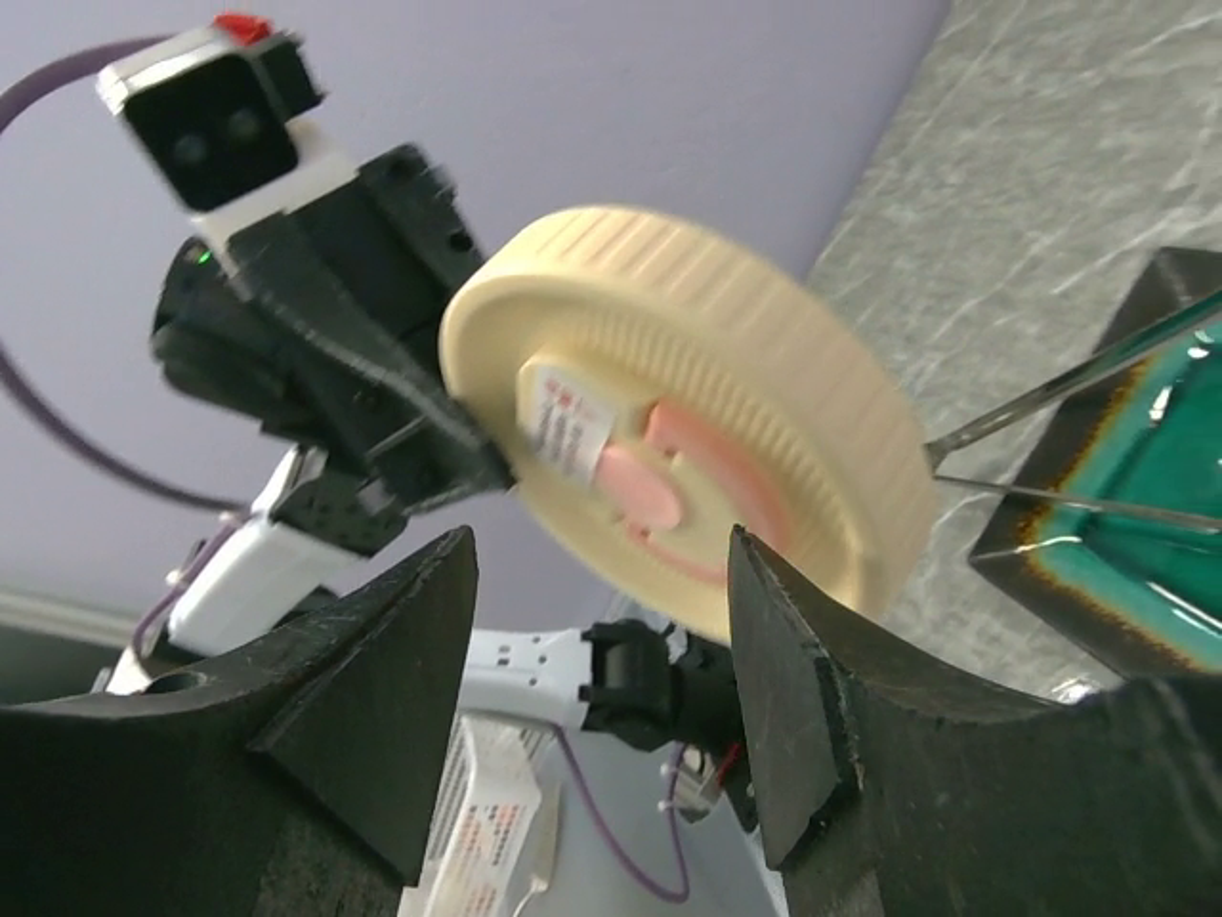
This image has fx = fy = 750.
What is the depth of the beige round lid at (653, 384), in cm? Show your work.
Physical size ~ 10.3 cm
Opposite edges: (511, 242), (879, 610)
Apparent size = sqrt((879 - 511)**2 + (610 - 242)**2) = 520 px
Distance = focal length * physical size / apparent size = 750 * 10.3 / 520 = 14.9 cm
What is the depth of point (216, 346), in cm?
29.5
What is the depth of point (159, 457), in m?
0.749
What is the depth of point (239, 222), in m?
0.237
